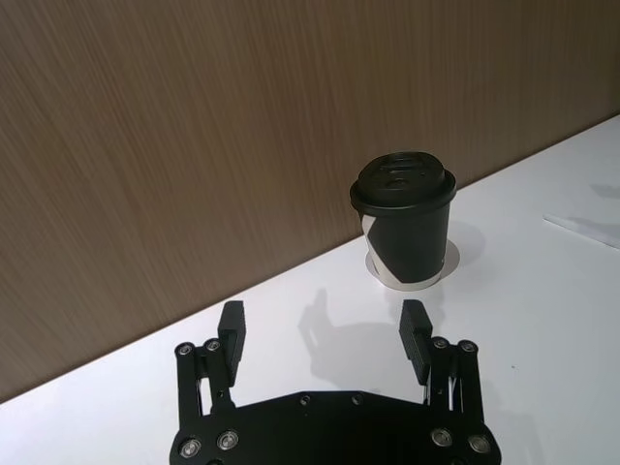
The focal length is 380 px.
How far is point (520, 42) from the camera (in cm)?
45.2
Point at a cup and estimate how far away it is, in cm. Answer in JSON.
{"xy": [403, 191], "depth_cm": 29.7}
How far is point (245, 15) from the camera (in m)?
0.314
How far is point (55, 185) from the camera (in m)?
0.299
